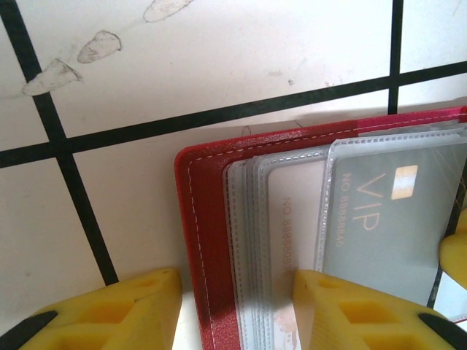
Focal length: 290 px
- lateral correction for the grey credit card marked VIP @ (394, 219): Right.
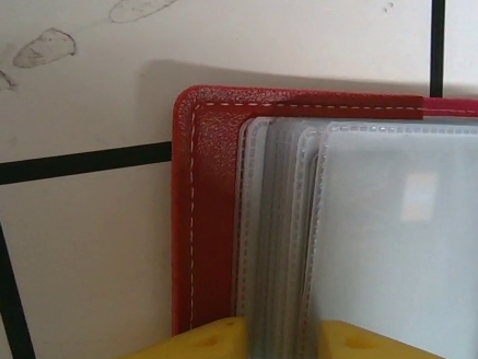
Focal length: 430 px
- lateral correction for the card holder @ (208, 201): Left.
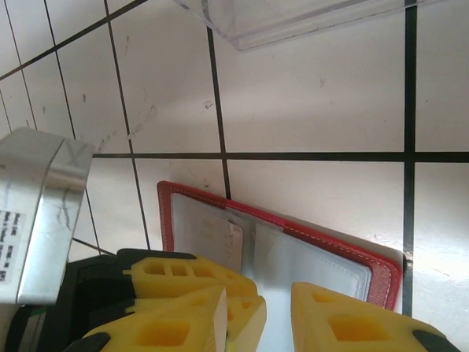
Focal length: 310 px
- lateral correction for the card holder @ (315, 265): Right.
